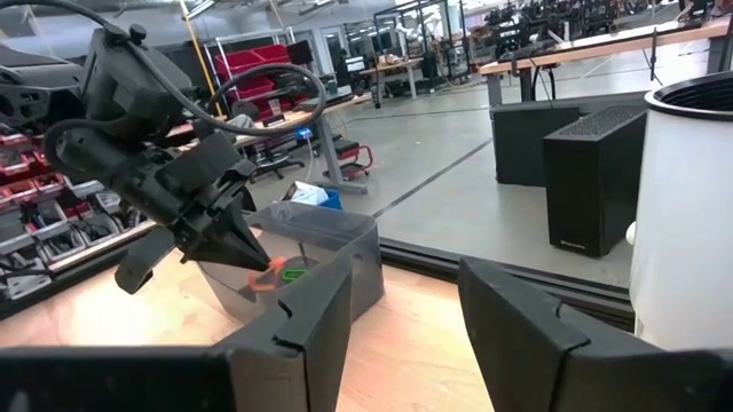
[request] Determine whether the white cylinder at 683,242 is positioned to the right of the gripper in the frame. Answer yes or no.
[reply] Yes.
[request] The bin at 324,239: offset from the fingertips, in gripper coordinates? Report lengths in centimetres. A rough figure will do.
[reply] Left by 7 cm, down by 14 cm, forward by 32 cm.
